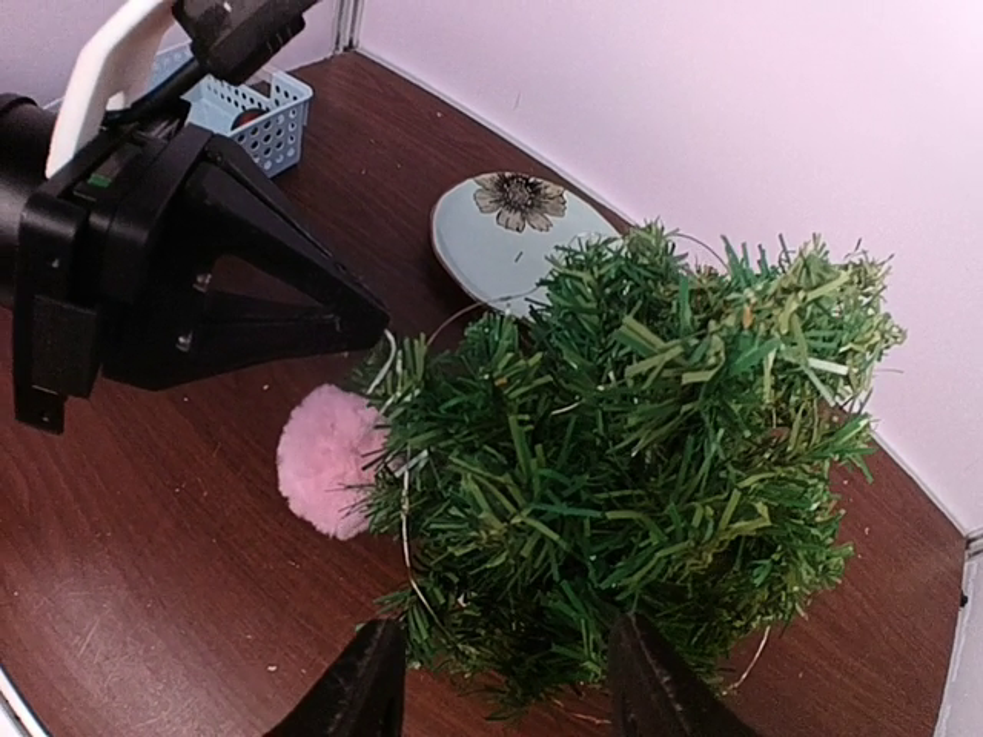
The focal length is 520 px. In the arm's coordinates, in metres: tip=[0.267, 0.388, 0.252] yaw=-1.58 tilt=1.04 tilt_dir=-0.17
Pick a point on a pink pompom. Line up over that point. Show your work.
Pink pompom: pixel (332, 436)
Spot straight below the gripper: (408, 667)
Gap right in the image ≈ -0.047 m
Gap up in the image ≈ 0.082 m
Image right, in the arm's axes = (cos(yaw), sin(yaw)) = (cos(-1.58), sin(-1.58)) = (-0.009, -1.000)
Image up, in the arm's axes = (-sin(yaw), cos(yaw)) = (1.000, -0.009)
Move = gap right × image right + gap up × image up = -0.047 × (-0.009, -1.000) + 0.082 × (1.000, -0.009) = (0.082, 0.046) m
Target = tip + move = (0.267, 0.388) + (0.082, 0.046) = (0.349, 0.434) m
Length of the move = √(0.082² + 0.046²) = 0.094 m
Lined up to begin with (within 0.02 m)? 0.094 ≥ 0.02, so no
